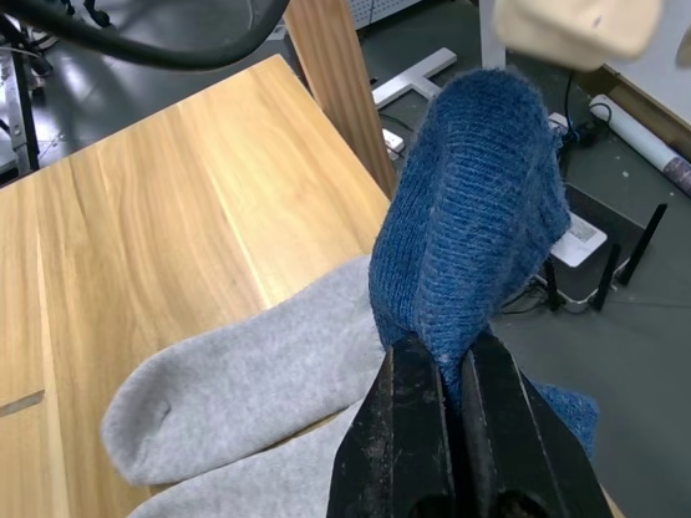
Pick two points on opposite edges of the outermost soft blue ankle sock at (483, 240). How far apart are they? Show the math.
Actual span ≈ 3.3 cm
Edges: (397, 189), (535, 271)
Span in pixels = √((535 - 397)² + (271 - 189)²) = 161 px
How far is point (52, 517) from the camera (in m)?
0.253
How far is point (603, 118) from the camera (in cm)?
109.0
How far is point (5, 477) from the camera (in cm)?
27.1
